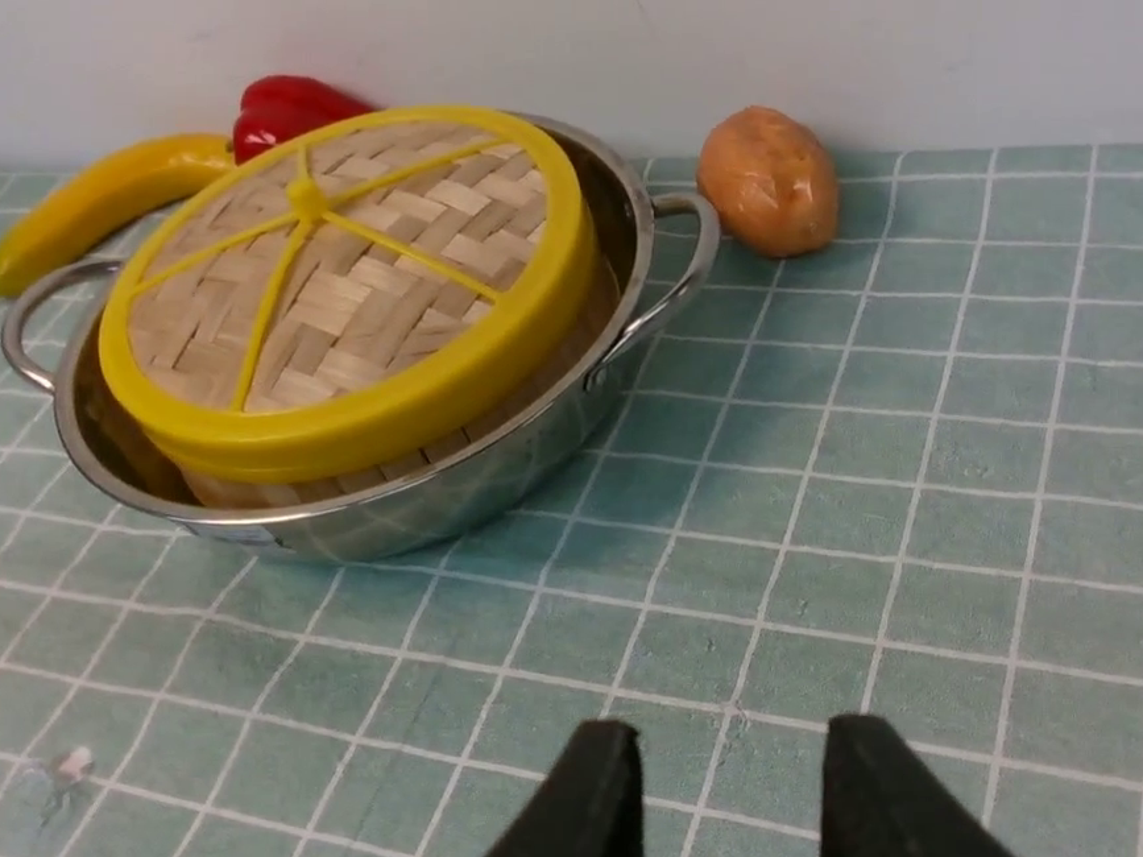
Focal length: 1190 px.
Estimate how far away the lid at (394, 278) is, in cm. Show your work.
Actual size ≈ 21.6 cm
Edge pixels: (113, 391), (583, 203)
Size in the image = √((583 - 113)² + (391 - 203)²) = 506 px
Distance = focal length × actual size / size in the image = 1190 × 21.6 / 506 = 50.8 cm
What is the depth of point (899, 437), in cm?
51.1
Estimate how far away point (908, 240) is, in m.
0.59
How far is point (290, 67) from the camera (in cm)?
70.7
